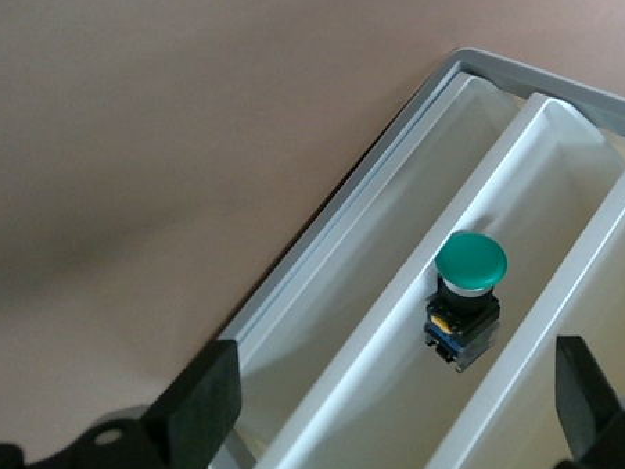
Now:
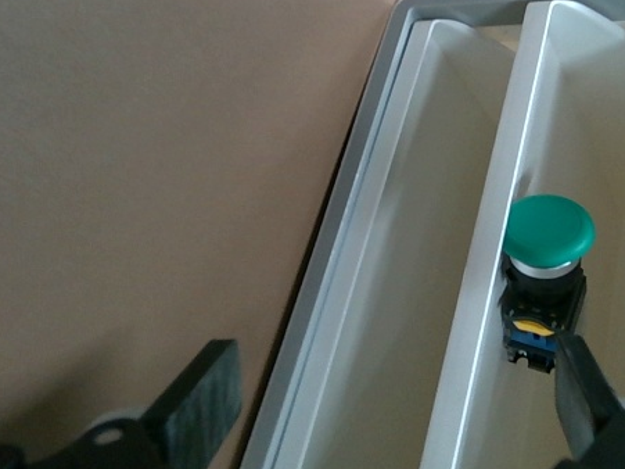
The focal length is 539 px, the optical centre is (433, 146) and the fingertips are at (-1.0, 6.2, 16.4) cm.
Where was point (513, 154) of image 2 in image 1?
[470, 197]
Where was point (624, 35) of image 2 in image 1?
[603, 140]
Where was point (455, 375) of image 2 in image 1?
[368, 330]
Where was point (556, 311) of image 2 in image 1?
[461, 320]
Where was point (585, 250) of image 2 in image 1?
[492, 284]
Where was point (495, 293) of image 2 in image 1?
[420, 289]
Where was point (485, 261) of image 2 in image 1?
[417, 264]
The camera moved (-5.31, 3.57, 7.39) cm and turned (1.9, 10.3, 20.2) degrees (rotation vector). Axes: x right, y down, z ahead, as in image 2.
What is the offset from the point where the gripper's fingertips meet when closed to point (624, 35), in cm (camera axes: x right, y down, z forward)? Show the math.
In image 1: (603, 140)
Lens distortion: small
Without the rotation = (603, 140) rotated by (-1.9, -10.3, -20.2) degrees = (494, 118)
Shift in x = 494 − 624 = -130 px
Pixels from centre = 494 − 433 = 61 px
Depth = (focal length × move right − pixels from centre × move ahead) / shift = (539 × (-5.31) − 61 × 7.39) / (-130) = (-2862.09 − 450.79) / (-130) = -3312.88 / (-130) = 25.5 cm
Right of the camera = (x − centre x) × depth / focal length = (624 − 433) × 25.5 / 539 = 9.0 cm
Down from the camera = (y − centre y) × depth / focal length = (35 − 146) × 25.5 / 539 = -5.3 cm
Offset = (right, down, depth) − fingertips = (9.0, -5.3, 25.5) − (-1.0, 6.2, 16.4) = (10.0, -11.5, 9.1) cm
If I closed now, would that point be between the fingertips? no
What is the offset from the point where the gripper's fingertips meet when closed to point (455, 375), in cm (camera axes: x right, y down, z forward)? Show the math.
In image 1: (368, 330)
Lens distortion: small
Without the rotation = (368, 330) rotated by (-1.9, -10.3, -20.2) degrees = (342, 384)
Shift in x = 342 − 455 = -113 px
Pixels from centre = 342 − 433 = -91 px
Depth = (focal length × move right − pixels from centre × move ahead) / shift = (539 × (-5.31) − (-91) × 7.39) / (-113) = (-2862.09 − (-672.49)) / (-113) = -2189.6 / (-113) = 19.4 cm
Right of the camera = (x − centre x) × depth / focal length = (455 − 433) × 19.4 / 539 = 0.8 cm
Down from the camera = (y − centre y) × depth / focal length = (375 − 146) × 19.4 / 539 = 8.2 cm
Offset = (right, down, depth) − fingertips = (0.8, 8.2, 19.4) − (-1.0, 6.2, 16.4) = (1.8, 2.0, 3.0) cm
If I closed now, would that point be between the fingertips? no
